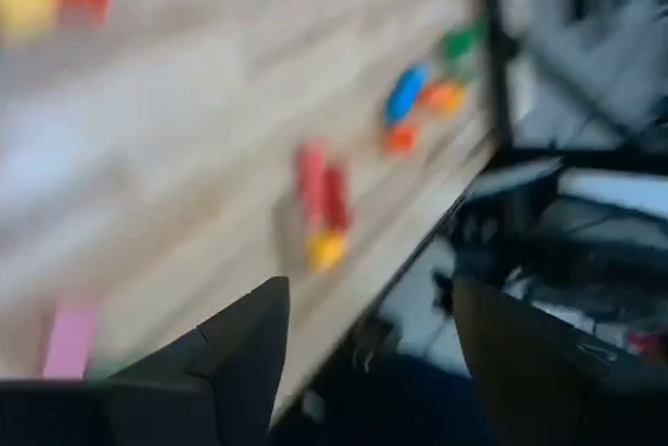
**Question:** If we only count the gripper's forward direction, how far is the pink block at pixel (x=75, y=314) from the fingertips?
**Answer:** 0.145 m

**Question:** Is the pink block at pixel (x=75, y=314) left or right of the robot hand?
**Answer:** Left

